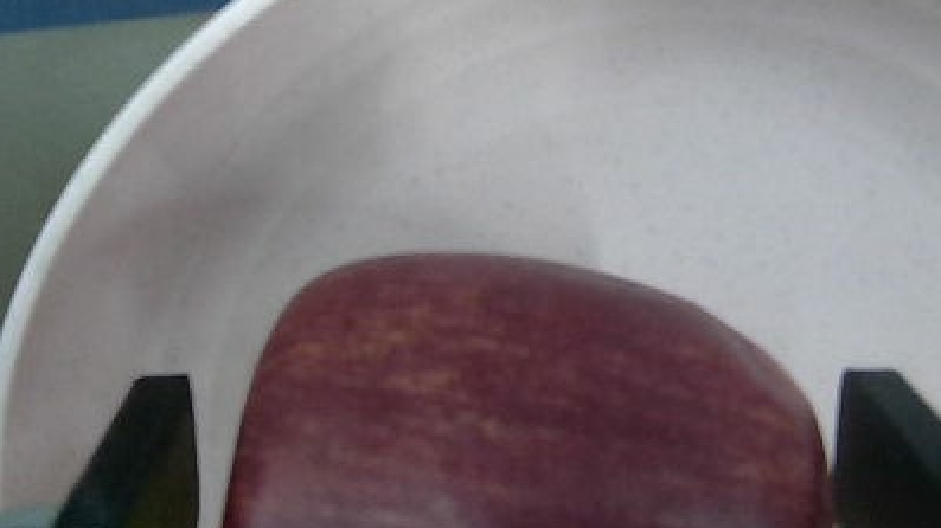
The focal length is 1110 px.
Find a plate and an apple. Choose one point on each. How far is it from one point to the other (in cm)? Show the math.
Plate: pixel (828, 84), depth: about 15.9 cm
Apple: pixel (527, 486), depth: about 10.7 cm
Difference in the image plane: about 6.3 cm
Depth difference = 15.9 - 10.7 = 5.2 cm
Straight-line distance = sqrt(difference in the image plane^2 + depth difference^2) = sqrt(6.3^2 + 5.2^2) = 8.2 cm
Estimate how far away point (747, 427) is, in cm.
11.2
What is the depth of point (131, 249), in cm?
15.2
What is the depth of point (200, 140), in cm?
14.7
